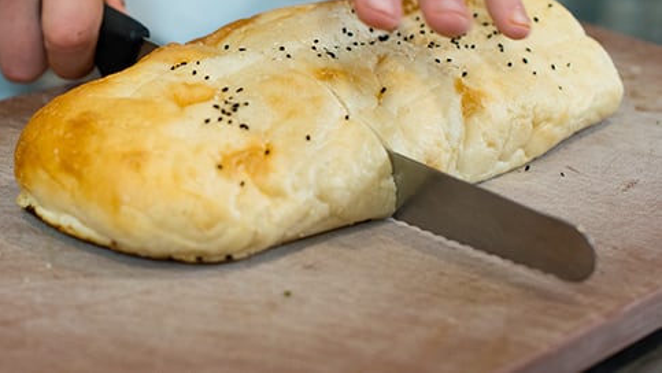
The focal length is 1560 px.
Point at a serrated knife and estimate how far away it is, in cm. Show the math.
Pixel: (420, 187)
Endpoints: (99, 34), (592, 269)
Apparent size = sqrt((592 - 99)^2 + (269 - 34)^2) = 546 px
Actual size ≈ 23.4 cm
Distance = focal length * actual size / apparent size = 1560 * 23.4 / 546 = 66.9 cm
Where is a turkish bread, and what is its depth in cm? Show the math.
Pixel: (303, 125)
Endpoints: (19, 183), (611, 63)
Apparent size = sqrt((611 - 19)^2 + (183 - 63)^2) = 604 px
Actual size ≈ 27.1 cm
Distance = focal length * actual size / apparent size = 1560 * 27.1 / 604 = 70.0 cm
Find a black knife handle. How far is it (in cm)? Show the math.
Pixel: (118, 41)
Endpoints: (110, 73), (124, 14)
Apparent size = sqrt((124 - 110)^2 + (73 - 14)^2) = 61 px
Actual size ≈ 3.1 cm
Distance = focal length * actual size / apparent size = 1560 * 3.1 / 61 = 79.3 cm
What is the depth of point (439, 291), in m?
0.64
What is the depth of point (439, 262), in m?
0.66
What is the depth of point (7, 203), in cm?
71.6
